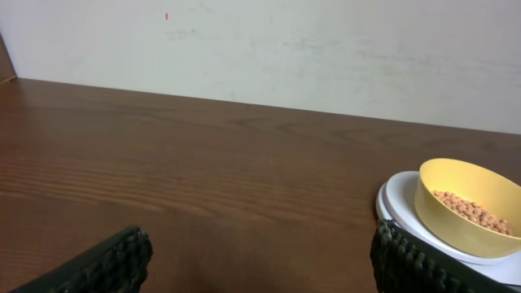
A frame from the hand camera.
> On which side, left or right, of the fingers is the white scale at (500, 268)?
A) right B) left
A)
> On which side, left or right, of the fingers is the pale-yellow bowl at (451, 175)?
A) left B) right
B)
> How far forward, along the gripper's axis, is the white scale at (500, 268) from the tips of the jaws?
A) 11.4 cm B) 22.0 cm
A)
> Say the depth of the pale-yellow bowl at (451, 175).
A) 32.8 cm B) 16.7 cm
A)
> Check the wrist cam and decide if the hand goes up or down to aim at the white scale at (500, 268).
A) down B) up
A)
